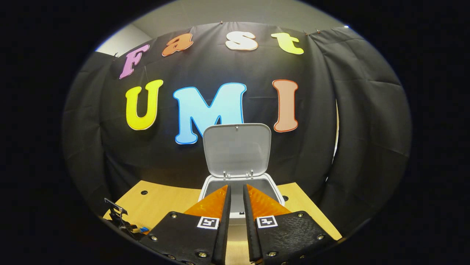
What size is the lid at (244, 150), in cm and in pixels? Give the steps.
Physical size ≈ 18.9 cm
Edge pixels: (205, 152), (270, 149)
Size in pixels = √((270 − 205)² + (152 − 149)²) = 65 px
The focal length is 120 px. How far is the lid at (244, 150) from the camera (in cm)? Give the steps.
Depth = focal length × physical size ÷ size in pixels = 120 × 18.9 ÷ 65 = 34.9 cm
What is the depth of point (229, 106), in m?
0.50
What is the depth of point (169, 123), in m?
0.51
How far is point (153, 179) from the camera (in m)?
0.59
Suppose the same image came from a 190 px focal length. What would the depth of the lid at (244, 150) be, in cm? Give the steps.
Depth = focal length × physical size ÷ size in pixels = 190 × 18.9 ÷ 65 = 55.2 cm
